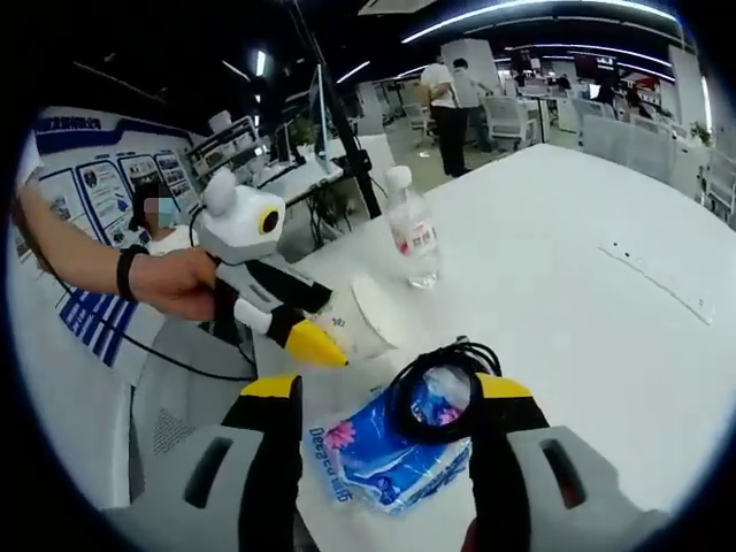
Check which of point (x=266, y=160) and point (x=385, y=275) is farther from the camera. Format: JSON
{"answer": "point (x=266, y=160)"}

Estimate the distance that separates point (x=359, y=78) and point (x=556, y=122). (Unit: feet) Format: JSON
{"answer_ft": 13.9}

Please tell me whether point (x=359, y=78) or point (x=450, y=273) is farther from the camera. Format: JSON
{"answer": "point (x=359, y=78)"}

